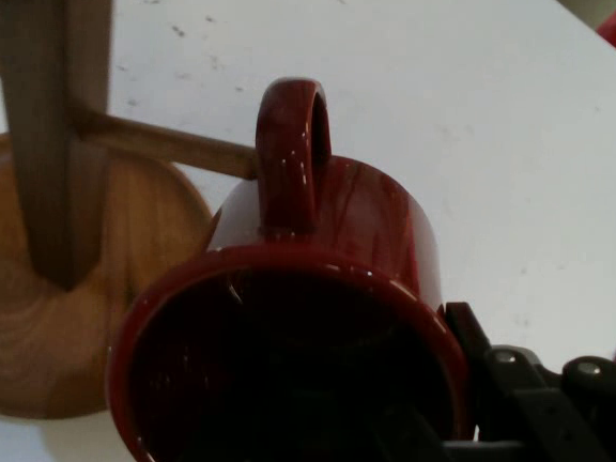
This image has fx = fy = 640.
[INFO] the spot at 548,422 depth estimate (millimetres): 107
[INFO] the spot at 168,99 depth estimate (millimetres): 396
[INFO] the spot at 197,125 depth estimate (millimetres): 393
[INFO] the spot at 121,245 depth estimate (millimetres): 335
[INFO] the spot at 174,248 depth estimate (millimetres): 343
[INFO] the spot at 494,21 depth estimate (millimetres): 521
